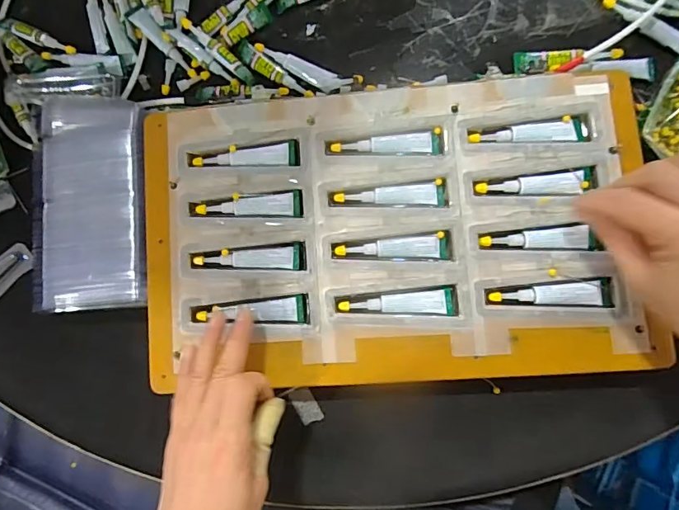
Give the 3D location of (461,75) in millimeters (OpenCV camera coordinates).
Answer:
(107, -160, 437)

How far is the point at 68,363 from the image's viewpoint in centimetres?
40.9

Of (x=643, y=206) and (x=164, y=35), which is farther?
(x=164, y=35)

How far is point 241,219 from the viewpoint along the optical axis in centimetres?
37.7

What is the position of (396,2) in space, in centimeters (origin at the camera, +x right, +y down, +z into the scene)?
(5.2, -23.2, 44.7)

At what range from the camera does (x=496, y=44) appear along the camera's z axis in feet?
1.444

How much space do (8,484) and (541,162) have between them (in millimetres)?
681

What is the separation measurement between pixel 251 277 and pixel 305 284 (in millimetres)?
43

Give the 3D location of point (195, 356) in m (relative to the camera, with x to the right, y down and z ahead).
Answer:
(-0.101, 0.071, 0.328)

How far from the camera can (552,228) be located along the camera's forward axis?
14.88 inches

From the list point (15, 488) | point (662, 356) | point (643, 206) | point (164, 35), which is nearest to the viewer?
point (643, 206)

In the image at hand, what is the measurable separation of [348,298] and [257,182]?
11.7 cm

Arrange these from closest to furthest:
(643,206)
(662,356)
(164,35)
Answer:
(643,206) < (662,356) < (164,35)

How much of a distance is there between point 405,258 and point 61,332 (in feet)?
1.019

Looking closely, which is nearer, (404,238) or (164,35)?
(404,238)

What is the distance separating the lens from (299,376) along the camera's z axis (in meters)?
0.358

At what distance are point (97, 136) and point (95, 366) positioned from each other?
20.8 cm

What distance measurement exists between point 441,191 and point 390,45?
155 millimetres

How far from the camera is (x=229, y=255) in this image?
37.5 cm

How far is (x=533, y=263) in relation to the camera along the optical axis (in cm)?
37.5

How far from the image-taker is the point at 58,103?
0.405 m

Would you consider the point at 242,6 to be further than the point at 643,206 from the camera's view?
Yes

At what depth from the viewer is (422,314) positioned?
36.8 cm
